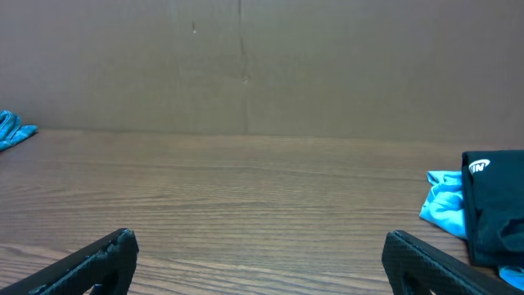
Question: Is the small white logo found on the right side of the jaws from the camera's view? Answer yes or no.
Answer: Yes

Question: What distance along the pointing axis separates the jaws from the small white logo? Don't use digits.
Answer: Nine inches

